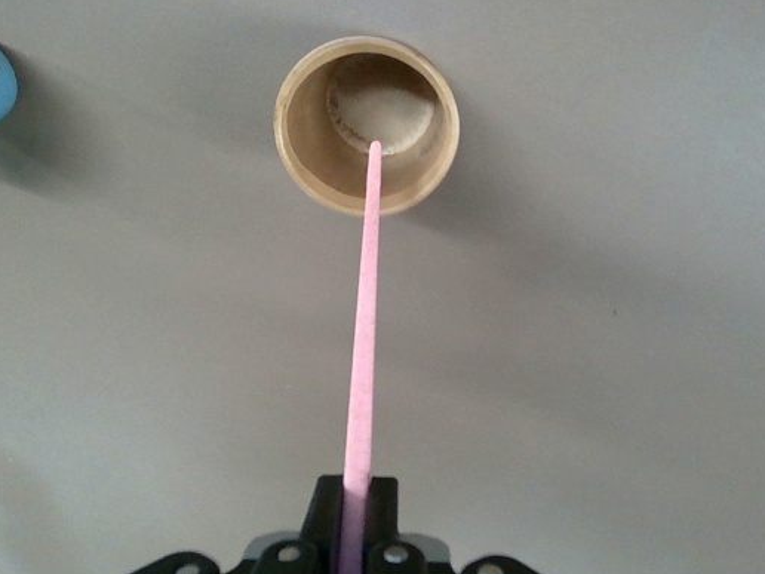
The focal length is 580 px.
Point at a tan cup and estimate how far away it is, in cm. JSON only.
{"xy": [356, 92], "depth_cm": 36.8}
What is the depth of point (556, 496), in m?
0.518
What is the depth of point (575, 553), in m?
0.548
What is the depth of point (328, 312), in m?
0.443
